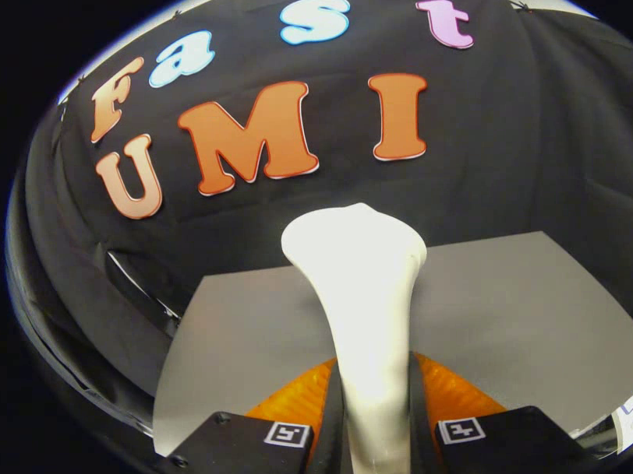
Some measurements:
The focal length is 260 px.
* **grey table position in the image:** (532, 318)
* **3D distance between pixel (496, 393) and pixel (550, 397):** 2.2 inches
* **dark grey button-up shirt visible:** no
